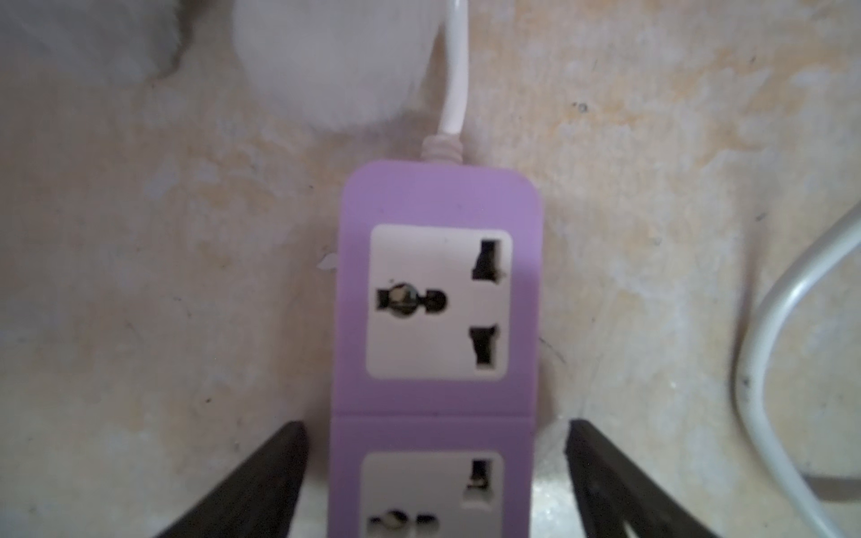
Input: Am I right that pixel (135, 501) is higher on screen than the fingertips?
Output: no
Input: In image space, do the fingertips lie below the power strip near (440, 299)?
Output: yes
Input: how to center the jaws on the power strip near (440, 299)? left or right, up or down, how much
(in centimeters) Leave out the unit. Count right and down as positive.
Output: 0.1, -4.9
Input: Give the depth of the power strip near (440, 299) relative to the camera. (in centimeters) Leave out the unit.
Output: 7.2
